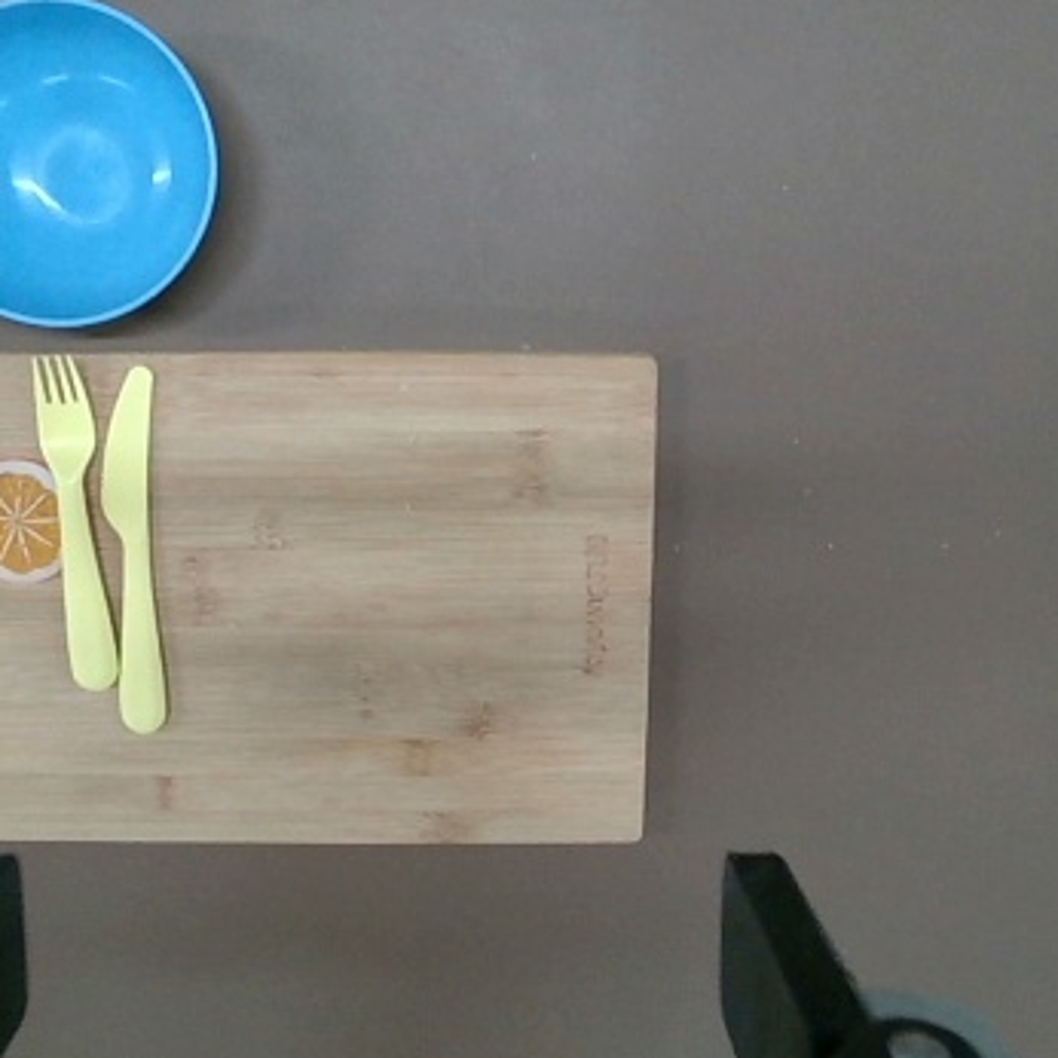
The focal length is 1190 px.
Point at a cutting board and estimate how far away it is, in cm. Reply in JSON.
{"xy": [402, 539], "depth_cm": 55.1}
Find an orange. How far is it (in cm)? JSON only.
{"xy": [7, 509], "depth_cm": 54.3}
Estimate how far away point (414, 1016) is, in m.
0.597
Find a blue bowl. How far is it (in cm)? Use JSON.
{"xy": [50, 136], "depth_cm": 51.6}
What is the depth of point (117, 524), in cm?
54.5
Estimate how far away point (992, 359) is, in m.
0.553
